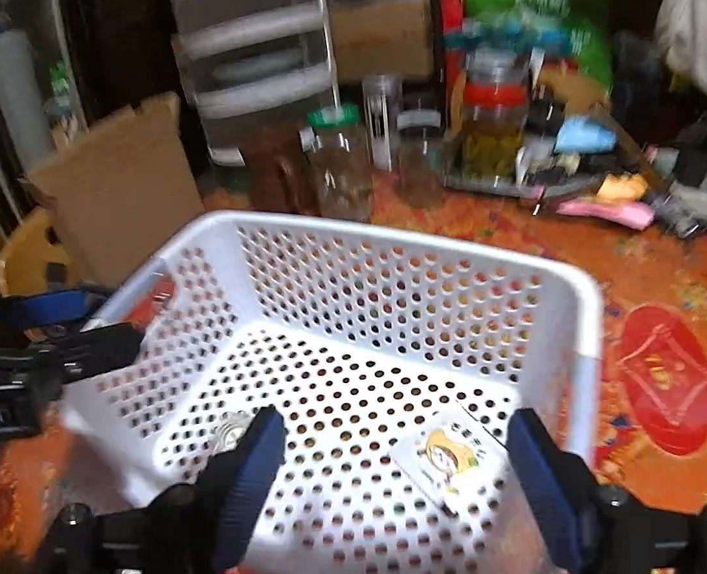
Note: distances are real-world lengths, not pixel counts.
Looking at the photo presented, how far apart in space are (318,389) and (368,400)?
4.2 centimetres

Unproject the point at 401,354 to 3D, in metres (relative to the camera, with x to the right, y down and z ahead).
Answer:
(0.039, 0.056, 0.321)

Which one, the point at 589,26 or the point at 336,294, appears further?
the point at 589,26

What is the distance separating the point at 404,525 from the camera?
8.61 inches

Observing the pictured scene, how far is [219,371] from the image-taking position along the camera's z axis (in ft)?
1.143

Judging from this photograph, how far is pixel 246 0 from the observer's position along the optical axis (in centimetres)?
43.4

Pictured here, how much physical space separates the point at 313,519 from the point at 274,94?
0.532 meters

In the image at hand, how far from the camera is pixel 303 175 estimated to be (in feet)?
1.622

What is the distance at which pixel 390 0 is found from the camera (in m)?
0.730

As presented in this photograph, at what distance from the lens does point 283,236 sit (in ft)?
1.012

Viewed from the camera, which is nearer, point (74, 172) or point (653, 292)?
point (653, 292)

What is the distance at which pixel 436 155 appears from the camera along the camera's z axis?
0.484 meters

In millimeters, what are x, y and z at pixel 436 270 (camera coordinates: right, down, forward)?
(55, -11, 261)

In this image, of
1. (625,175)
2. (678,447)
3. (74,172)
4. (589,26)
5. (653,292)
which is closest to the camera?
(678,447)

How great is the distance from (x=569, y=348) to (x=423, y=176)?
0.359 metres

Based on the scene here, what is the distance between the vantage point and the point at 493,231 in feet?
1.528

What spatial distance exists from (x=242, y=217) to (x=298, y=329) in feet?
0.380

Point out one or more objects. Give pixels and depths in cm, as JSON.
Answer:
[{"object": "printed packet", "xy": [444, 457], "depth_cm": 24.7}, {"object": "orange tablecloth", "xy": [679, 279], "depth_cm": 35.1}]
